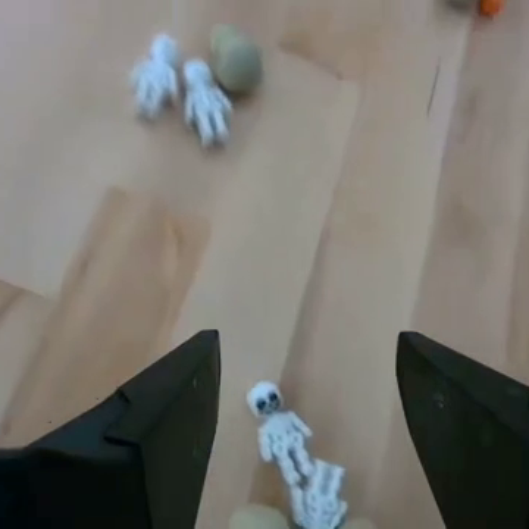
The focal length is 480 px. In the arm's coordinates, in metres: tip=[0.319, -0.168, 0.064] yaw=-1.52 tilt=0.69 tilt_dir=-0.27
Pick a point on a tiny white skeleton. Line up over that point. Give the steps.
Tiny white skeleton: pixel (290, 447)
Where the gripper would land: (246, 376)
Error right in the image ~ 0.014 m
Error up in the image ~ -0.025 m
Image right, in the arm's axes = (cos(yaw), sin(yaw)) = (cos(-1.52), sin(-1.52)) = (0.051, -0.999)
Image up, in the arm's axes = (-sin(yaw), cos(yaw)) = (0.999, 0.051)
Move = error right * image right + error up * image up = 0.014 * (0.051, -0.999) + (-0.025) * (0.999, 0.051) = (-0.024, -0.015) m
Goal = tip + move = (0.319, -0.168) + (-0.024, -0.015) = (0.295, -0.183) m
Distance to move = sqrt((-0.024)**2 + (-0.015)**2) = 0.028 m
Lined up already (within 0.02 m)? 0.028 >= 0.02, so no
